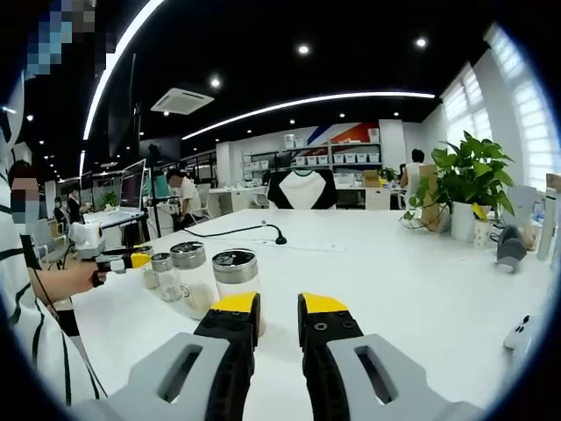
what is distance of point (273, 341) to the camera About 0.20 metres.
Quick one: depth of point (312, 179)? About 1.26 metres.
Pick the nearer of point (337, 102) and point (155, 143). Point (155, 143).
